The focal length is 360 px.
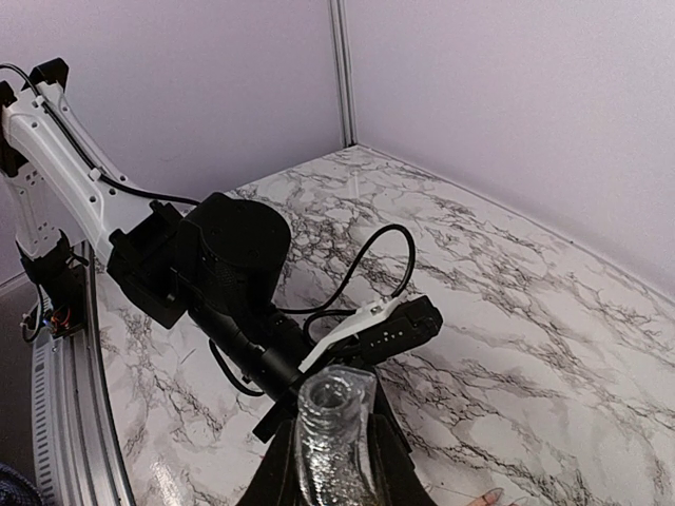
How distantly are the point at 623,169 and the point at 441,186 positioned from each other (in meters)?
0.37

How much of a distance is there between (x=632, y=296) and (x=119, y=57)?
100.4 cm

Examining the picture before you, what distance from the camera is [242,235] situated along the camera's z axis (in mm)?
220

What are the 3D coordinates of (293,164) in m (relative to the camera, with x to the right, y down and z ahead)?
(-0.094, -0.229, 0.958)

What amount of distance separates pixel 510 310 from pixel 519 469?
0.22m

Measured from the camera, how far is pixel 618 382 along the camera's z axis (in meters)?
0.31

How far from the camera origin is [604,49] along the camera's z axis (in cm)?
36.3

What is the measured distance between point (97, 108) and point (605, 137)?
922 millimetres

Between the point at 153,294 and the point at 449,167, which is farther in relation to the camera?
the point at 449,167

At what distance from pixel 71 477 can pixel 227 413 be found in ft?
0.70

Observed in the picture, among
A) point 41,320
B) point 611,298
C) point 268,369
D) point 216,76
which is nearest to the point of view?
point 268,369

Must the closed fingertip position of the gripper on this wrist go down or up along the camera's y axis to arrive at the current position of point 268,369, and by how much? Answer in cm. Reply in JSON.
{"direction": "down", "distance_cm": 3.4}

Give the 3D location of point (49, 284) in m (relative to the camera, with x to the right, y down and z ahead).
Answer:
(-0.462, 0.056, 0.478)

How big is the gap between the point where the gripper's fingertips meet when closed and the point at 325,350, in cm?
13.9

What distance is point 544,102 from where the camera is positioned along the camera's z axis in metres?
0.49

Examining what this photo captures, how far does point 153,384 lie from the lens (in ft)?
1.29

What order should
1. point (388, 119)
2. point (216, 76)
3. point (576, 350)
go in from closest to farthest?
1. point (576, 350)
2. point (216, 76)
3. point (388, 119)

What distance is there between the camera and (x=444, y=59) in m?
0.63

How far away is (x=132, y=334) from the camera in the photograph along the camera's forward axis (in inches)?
18.32

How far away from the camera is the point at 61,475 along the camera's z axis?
284 mm

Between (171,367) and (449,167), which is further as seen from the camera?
(449,167)

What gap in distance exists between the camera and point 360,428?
7.7 centimetres

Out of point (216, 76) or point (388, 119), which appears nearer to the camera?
point (216, 76)

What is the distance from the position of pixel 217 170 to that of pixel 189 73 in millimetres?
244

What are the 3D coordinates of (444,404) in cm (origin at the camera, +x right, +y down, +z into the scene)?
(12.0, 15.9, 34.2)

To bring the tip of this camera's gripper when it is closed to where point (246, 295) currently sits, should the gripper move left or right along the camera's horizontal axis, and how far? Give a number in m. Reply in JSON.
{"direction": "left", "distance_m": 0.053}

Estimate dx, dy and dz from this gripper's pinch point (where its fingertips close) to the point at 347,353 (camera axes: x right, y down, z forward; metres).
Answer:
(0.011, 0.014, 0.134)
